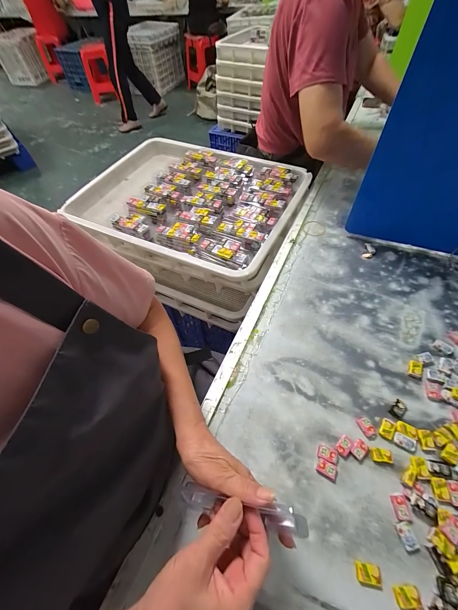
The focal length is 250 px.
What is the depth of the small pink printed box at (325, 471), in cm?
35.7
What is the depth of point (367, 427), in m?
0.378
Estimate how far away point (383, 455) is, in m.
0.356
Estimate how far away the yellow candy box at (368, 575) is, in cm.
29.6
